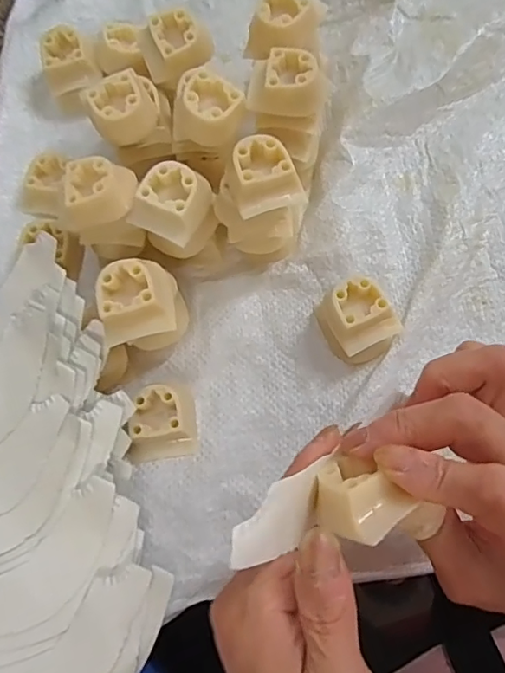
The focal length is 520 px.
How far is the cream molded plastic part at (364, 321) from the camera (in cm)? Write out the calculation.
Endpoints: (339, 285), (377, 358)
True size ≈ 5.0 cm
Apparent size = sqrt((377 - 339)^2 + (358 - 285)^2) = 82 px
Distance from the camera = focal length * true size / apparent size = 520 * 5.0 / 82 = 31.7 cm
